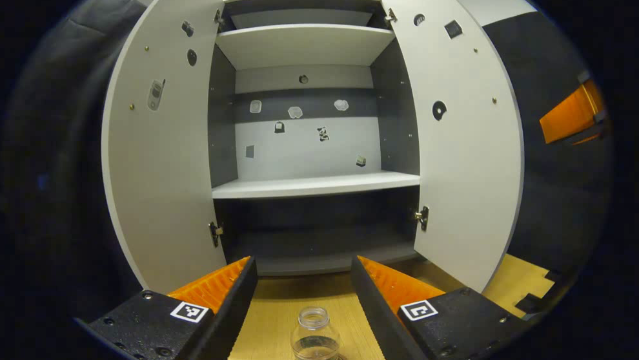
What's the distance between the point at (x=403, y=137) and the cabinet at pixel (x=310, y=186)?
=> 29.6 cm
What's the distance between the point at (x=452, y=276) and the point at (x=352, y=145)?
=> 52.4 cm
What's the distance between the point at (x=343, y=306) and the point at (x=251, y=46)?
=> 83.4 cm
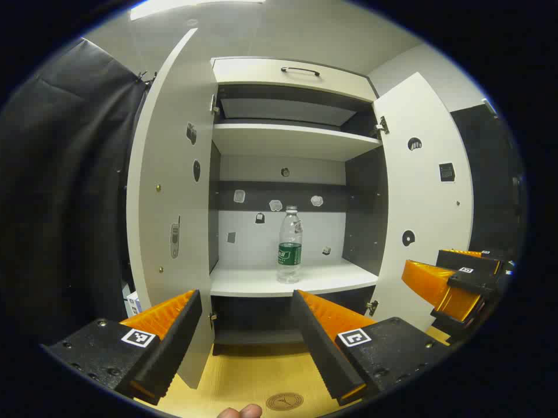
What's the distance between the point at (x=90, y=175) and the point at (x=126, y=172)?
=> 17.2 cm
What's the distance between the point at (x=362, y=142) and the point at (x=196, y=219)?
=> 49.4 cm
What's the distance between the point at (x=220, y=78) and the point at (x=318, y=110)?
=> 34.9 cm
